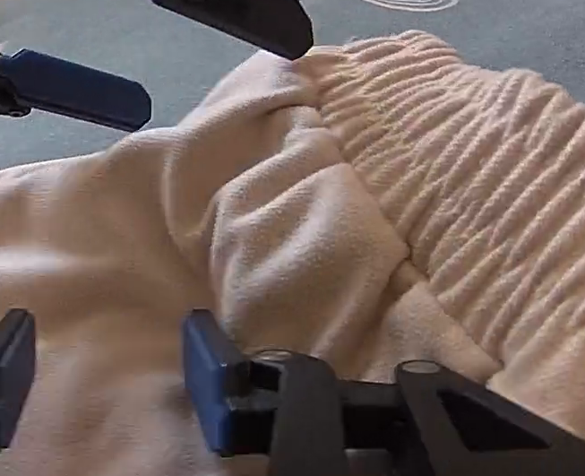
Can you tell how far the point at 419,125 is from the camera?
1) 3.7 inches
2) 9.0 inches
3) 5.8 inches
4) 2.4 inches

3) 5.8 inches

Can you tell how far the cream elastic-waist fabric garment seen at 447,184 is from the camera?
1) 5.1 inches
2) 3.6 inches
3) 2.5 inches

1) 5.1 inches

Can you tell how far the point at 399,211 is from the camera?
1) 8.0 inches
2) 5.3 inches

2) 5.3 inches

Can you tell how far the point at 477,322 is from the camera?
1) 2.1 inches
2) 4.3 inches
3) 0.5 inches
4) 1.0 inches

2) 4.3 inches

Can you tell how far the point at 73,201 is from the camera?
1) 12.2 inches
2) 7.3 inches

2) 7.3 inches

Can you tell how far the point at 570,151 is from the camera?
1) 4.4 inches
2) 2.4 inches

1) 4.4 inches

